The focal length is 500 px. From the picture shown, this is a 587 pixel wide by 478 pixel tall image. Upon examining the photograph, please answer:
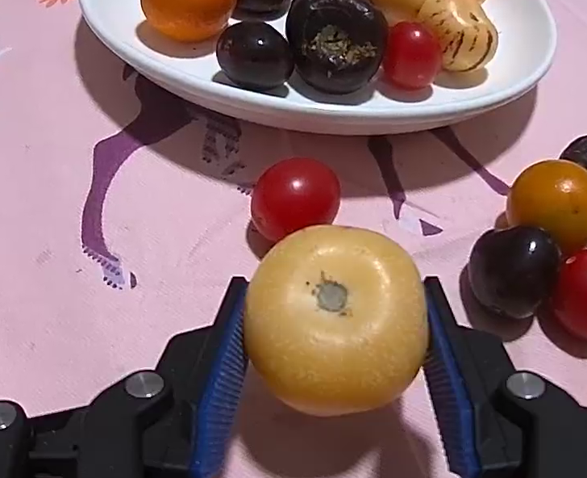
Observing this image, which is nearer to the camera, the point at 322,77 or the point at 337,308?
the point at 337,308

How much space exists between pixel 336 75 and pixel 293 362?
0.435 feet

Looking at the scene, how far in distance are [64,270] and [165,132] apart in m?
0.073

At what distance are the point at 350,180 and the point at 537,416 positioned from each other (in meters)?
0.131

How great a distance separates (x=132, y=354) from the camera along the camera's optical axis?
0.143 m

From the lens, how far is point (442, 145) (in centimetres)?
20.3

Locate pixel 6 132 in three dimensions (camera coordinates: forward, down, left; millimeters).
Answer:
(190, -43, 128)

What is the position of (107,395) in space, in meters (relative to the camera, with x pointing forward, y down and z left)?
(0.080, 0.028, 0.033)

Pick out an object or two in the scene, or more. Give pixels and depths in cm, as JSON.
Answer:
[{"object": "round yellow fruit", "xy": [337, 321], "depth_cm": 9.7}, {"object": "white plate", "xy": [518, 15], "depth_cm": 24.2}]

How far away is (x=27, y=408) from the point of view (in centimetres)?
12.7

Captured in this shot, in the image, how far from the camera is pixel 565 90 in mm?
240

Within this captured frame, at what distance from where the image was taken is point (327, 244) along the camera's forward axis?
0.351 ft

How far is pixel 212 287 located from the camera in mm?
159

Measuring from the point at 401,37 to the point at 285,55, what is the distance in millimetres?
51

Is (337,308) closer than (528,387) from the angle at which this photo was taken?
No

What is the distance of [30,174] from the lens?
17.8 cm

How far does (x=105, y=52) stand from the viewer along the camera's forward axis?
22.3cm

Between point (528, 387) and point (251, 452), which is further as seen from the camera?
point (251, 452)
